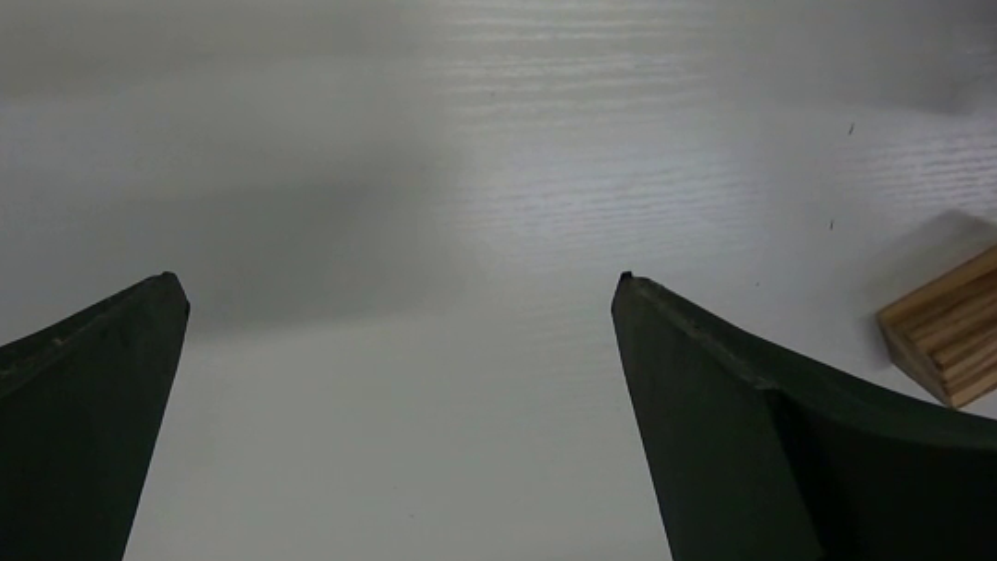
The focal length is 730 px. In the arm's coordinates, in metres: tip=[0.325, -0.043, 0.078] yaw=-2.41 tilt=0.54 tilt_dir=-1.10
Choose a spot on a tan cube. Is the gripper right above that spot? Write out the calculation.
Tan cube: at (948, 331)
Where the gripper would land: (367, 181)
Offset right in the picture ≈ 0.198 m
Offset up in the picture ≈ -0.061 m
Picture right, in the arm's axes = (cos(yaw), sin(yaw)) = (cos(-2.41), sin(-2.41)) = (-0.744, -0.668)
Picture up, in the arm's axes = (-sin(yaw), cos(yaw)) = (0.668, -0.744)
Move = offset right × picture right + offset up × picture up = 0.198 × (-0.744, -0.668) + (-0.061) × (0.668, -0.744) = (-0.188, -0.087) m
Target = tip + move = (0.325, -0.043) + (-0.188, -0.087) = (0.137, -0.130) m
Length of the move = √((-0.188)² + (-0.087)²) = 0.207 m
Lined up (within 0.02 m)? 0.207 ≥ 0.02, so no
